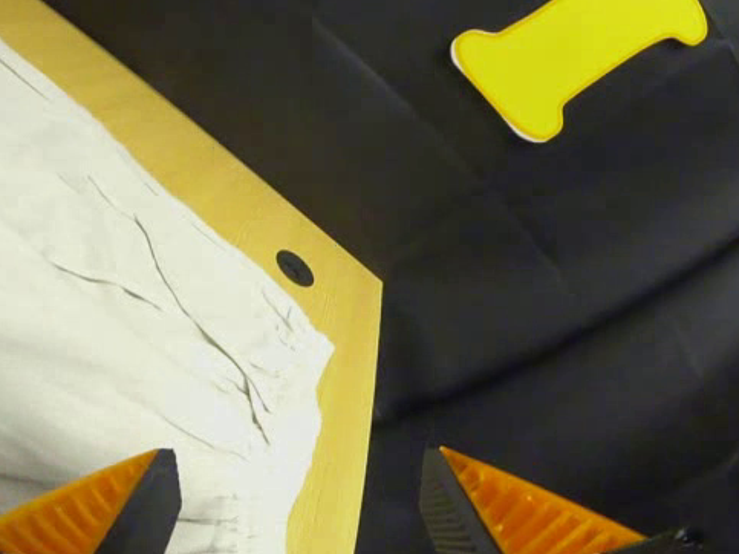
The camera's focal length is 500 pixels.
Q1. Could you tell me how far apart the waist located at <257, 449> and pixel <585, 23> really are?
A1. 53.6 cm

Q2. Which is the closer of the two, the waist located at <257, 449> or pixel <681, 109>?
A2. the waist located at <257, 449>

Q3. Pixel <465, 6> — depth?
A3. 42.4 cm

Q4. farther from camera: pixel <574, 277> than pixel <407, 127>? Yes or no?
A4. yes

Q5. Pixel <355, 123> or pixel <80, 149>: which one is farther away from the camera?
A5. pixel <355, 123>

